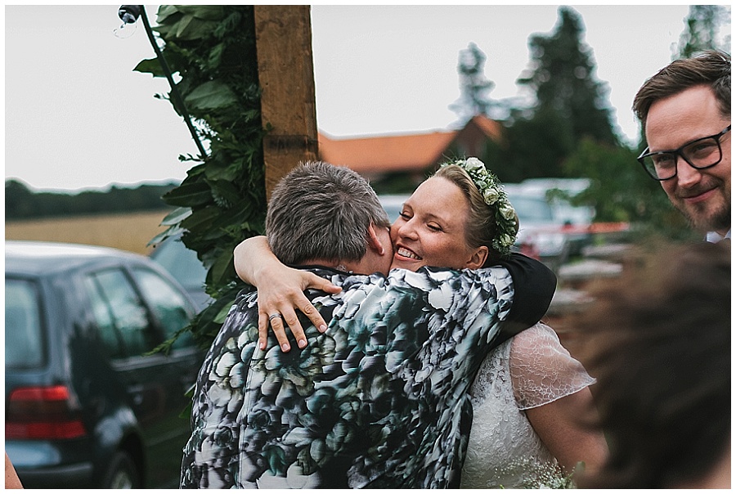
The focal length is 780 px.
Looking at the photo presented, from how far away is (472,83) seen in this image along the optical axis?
70.0 metres

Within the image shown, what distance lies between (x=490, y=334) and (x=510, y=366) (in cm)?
14

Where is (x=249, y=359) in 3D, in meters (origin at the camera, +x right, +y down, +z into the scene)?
(-0.30, 0.29, 1.99)

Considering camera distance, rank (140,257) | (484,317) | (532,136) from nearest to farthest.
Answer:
(484,317) → (140,257) → (532,136)

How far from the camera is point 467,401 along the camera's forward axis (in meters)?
2.13

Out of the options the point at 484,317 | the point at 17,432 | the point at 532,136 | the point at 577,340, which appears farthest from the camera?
the point at 532,136

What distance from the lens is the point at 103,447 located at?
4297mm

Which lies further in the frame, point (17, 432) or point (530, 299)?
point (17, 432)

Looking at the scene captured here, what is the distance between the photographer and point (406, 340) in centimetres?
193

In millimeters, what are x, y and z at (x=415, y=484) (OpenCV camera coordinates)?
(124, 613, 2012)

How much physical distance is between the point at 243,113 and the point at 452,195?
849mm

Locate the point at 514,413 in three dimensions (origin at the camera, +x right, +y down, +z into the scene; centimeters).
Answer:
(40, 46, 214)

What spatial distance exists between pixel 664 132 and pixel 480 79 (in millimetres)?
69386

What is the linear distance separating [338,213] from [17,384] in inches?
110

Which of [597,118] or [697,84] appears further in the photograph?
[597,118]

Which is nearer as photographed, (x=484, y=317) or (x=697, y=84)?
(x=484, y=317)

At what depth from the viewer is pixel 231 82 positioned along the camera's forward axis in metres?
2.81

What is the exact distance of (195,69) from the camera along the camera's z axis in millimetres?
2855

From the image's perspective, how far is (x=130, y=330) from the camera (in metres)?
5.00

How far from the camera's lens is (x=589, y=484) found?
111cm

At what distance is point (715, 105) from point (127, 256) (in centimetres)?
416

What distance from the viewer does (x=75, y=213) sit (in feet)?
38.6

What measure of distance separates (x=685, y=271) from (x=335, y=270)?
118cm
